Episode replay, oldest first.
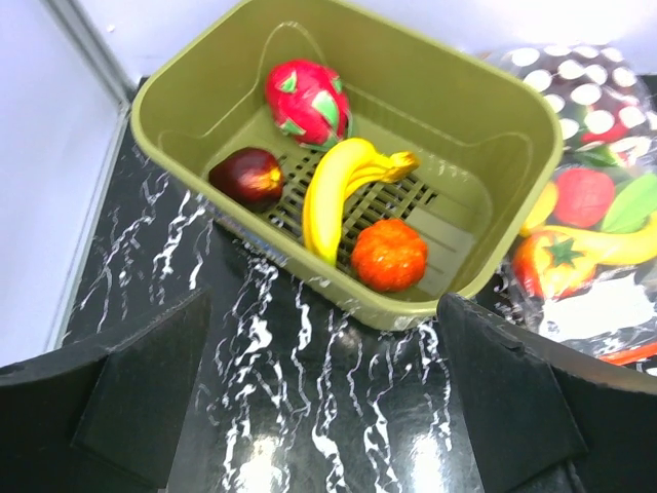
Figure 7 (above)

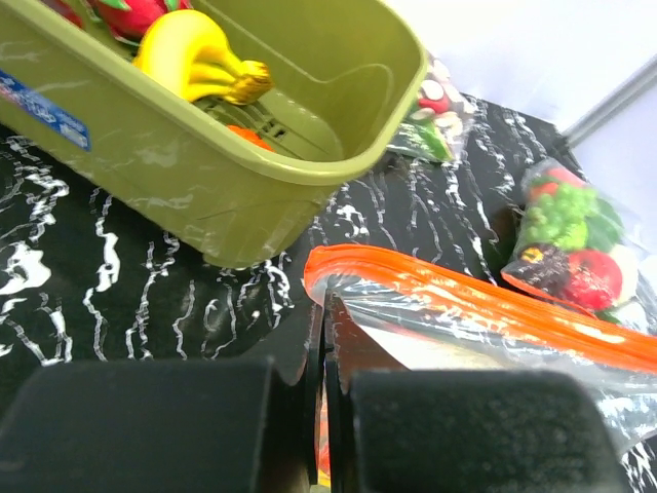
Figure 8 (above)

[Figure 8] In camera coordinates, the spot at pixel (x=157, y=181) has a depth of 275 mm.
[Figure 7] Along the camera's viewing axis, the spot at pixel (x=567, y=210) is 473 mm out.
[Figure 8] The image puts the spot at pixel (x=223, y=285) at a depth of 351 mm.
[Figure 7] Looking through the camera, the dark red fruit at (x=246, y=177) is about 448 mm away.
